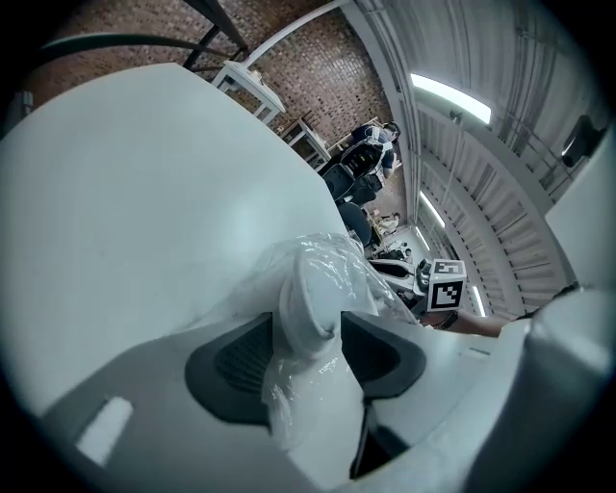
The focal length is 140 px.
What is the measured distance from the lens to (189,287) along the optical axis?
7.4 centimetres

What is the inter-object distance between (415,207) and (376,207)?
1.502m

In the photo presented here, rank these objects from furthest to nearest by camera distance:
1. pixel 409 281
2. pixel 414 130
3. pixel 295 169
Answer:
pixel 414 130 → pixel 295 169 → pixel 409 281

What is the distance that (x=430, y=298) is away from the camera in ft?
0.626

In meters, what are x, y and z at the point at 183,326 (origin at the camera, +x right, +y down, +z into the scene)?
(-0.070, 0.047, 0.061)

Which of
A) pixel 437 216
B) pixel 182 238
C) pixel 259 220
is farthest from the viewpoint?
pixel 437 216

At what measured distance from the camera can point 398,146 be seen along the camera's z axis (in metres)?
2.753

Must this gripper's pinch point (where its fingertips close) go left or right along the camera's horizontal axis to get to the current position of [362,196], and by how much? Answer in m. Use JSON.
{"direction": "right", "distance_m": 0.956}

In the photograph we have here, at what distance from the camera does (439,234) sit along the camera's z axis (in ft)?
13.064

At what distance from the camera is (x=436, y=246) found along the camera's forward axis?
13.959 ft

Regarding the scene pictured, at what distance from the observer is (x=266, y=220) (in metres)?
0.166

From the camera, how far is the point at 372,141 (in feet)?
3.692

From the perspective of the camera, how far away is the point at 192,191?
10.1cm

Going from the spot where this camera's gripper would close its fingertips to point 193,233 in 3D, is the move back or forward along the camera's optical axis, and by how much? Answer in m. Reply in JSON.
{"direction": "back", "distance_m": 0.020}

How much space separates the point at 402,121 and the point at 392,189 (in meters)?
2.252

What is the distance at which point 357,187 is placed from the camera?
2.298 metres

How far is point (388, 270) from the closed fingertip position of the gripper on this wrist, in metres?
0.248

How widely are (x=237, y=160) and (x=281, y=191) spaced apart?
0.084 m

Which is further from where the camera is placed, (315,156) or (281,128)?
(315,156)

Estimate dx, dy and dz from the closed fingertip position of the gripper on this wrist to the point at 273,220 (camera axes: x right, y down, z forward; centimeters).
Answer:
(-4.9, -8.2, 6.9)

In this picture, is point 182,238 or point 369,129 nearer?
point 182,238

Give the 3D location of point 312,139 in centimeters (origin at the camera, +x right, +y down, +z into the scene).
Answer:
(8.8, -157.5, 192.1)

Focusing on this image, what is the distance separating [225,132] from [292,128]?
264.5 cm

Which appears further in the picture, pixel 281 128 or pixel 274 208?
pixel 281 128

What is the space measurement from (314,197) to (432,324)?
1.246 feet

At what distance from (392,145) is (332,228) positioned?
4.971 feet

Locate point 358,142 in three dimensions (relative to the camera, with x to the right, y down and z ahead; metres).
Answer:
(0.485, -0.940, 1.160)
